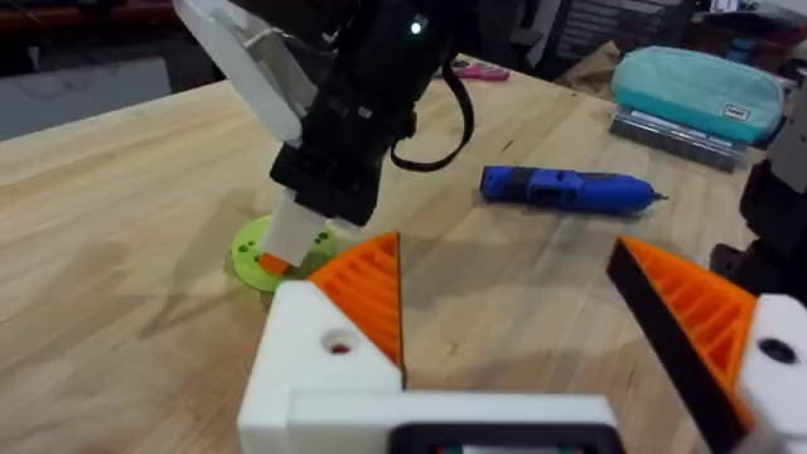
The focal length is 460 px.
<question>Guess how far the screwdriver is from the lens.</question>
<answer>approx. 0.520 meters</answer>
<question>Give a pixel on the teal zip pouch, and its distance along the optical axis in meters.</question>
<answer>x=696, y=87, 0.702 meters</answer>
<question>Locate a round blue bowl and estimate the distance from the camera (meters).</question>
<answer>not visible</answer>
